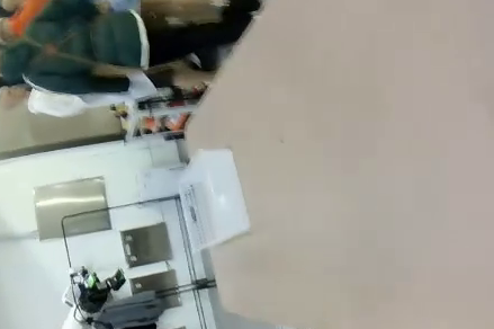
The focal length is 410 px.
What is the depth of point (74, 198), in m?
4.107
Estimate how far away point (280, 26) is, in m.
0.620
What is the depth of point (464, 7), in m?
0.305
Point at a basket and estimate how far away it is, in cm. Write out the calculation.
Location: (216, 197)
Opposite edges: (200, 151), (223, 242)
Size in pixels = sqrt((223 - 200)^2 + (242 - 151)^2) = 94 px
Real size ≈ 24.4 cm
Distance from the camera = focal length * real size / size in pixels = 410 * 24.4 / 94 = 106.4 cm
